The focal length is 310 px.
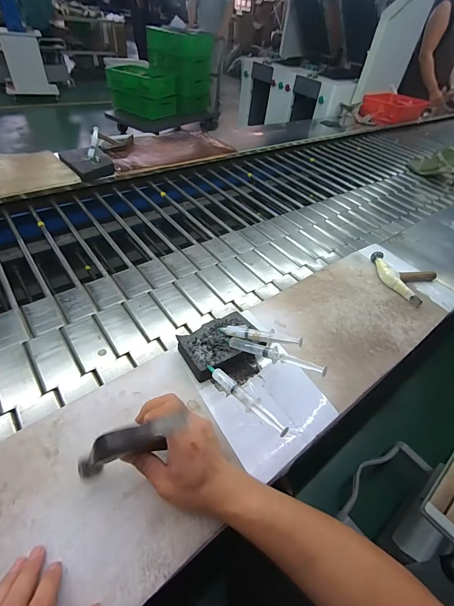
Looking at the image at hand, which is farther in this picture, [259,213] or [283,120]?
[283,120]

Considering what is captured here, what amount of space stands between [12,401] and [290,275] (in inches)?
24.87

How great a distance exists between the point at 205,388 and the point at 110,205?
28.51 inches

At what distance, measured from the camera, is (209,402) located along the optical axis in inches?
18.50

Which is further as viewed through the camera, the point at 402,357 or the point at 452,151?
the point at 452,151

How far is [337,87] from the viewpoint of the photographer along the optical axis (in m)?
1.80

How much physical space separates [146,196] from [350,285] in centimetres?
70.6

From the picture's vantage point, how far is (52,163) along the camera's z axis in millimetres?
1004

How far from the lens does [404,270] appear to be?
2.489 ft

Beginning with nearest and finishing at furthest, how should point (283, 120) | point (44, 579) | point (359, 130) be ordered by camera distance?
point (44, 579) < point (359, 130) < point (283, 120)

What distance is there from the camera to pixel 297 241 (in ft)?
3.01

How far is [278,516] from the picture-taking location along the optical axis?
335 mm

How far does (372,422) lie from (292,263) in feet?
3.07

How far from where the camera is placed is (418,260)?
850 mm

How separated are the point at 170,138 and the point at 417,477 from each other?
1.60 metres

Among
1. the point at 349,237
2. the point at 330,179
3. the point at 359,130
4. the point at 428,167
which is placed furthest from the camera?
the point at 359,130

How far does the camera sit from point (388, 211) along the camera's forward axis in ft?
3.68

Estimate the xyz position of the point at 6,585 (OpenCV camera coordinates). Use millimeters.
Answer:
(-212, 271, 295)

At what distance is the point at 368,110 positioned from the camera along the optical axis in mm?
2004

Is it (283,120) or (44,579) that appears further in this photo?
(283,120)

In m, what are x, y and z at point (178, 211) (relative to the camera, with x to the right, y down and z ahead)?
(-0.158, -0.300, 1.005)

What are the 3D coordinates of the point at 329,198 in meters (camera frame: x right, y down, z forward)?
(0.384, -0.390, 1.147)

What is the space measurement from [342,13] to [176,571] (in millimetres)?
2783
